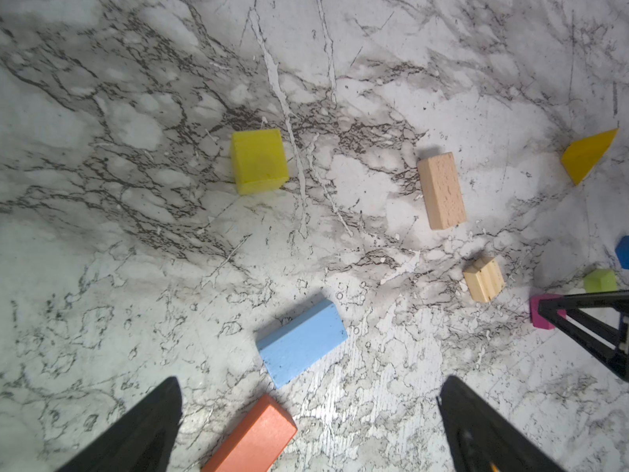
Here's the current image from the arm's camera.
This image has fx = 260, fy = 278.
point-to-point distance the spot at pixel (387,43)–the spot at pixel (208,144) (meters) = 0.174
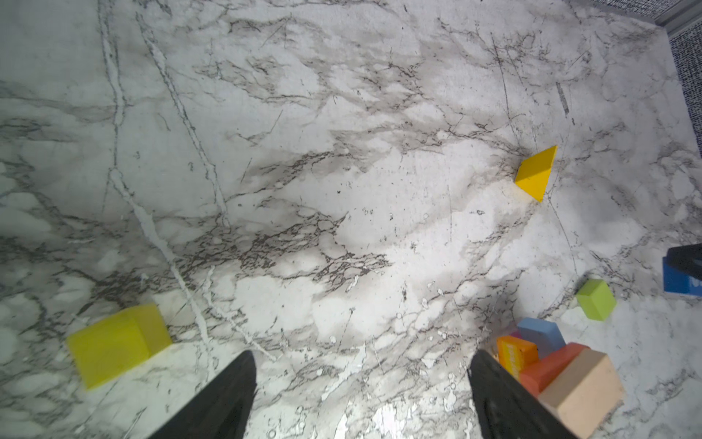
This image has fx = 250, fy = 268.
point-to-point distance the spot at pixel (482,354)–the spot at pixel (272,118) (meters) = 0.211
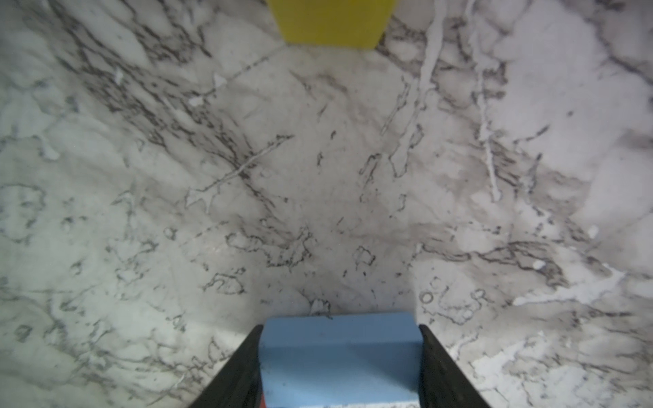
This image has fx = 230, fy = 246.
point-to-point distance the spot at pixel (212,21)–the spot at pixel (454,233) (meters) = 0.108
